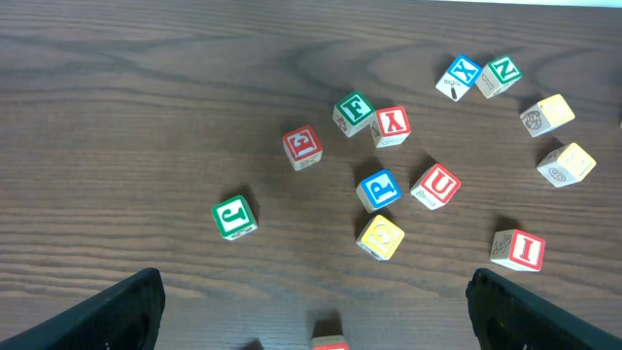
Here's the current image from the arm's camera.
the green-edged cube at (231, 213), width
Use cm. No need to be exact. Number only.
3
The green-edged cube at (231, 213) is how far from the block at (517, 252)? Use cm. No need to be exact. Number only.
26
